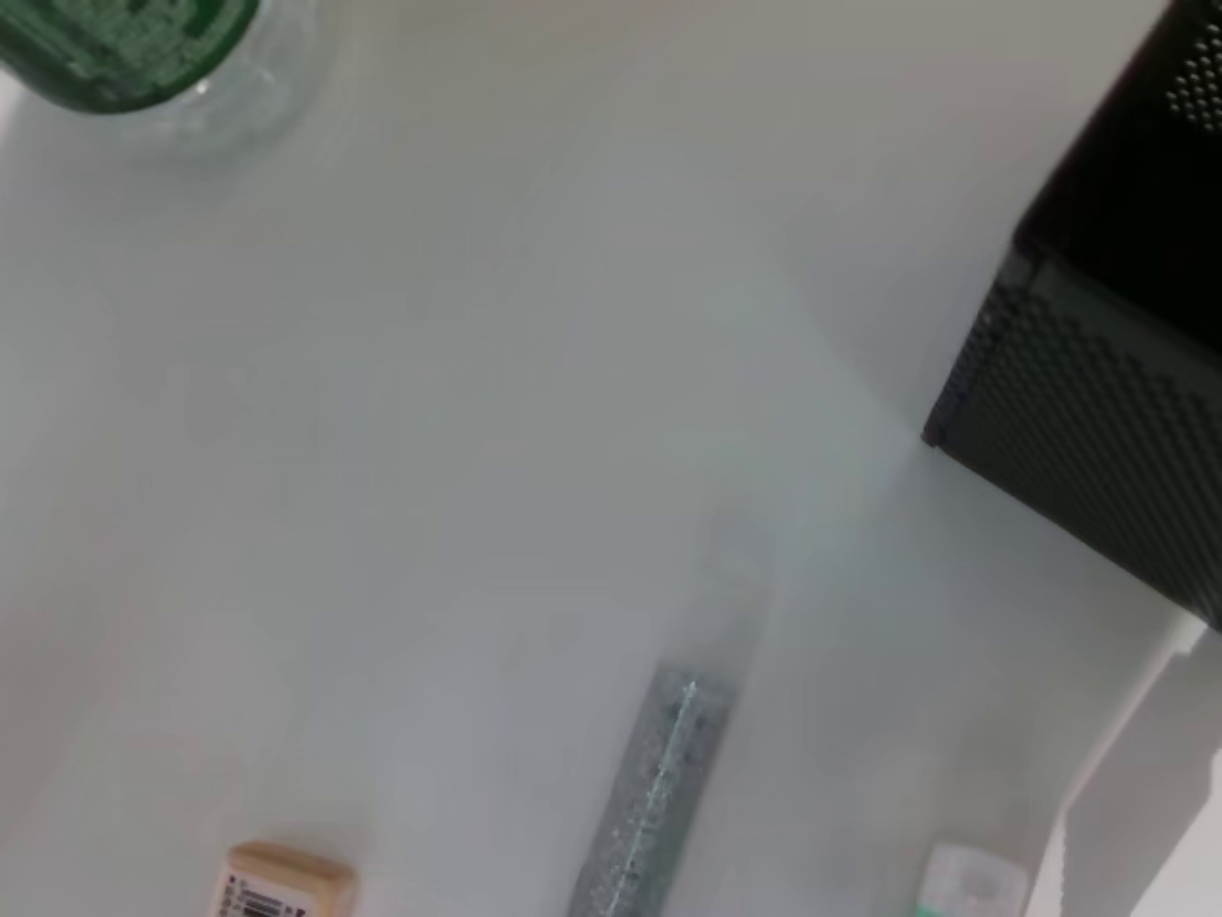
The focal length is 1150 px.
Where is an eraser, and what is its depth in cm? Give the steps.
Pixel: (289, 889)
Opposite edges: (220, 878), (358, 878)
Size in pixels = 358 - 220 = 138 px
Physical size: about 2.4 cm
Distance from the camera = focal length * physical size / size in pixels = 1150 * 2.4 / 138 = 20.0 cm
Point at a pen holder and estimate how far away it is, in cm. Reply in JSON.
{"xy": [1108, 365], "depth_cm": 11.4}
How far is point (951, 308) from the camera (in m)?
0.21
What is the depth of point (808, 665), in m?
0.20
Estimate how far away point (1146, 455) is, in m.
0.13
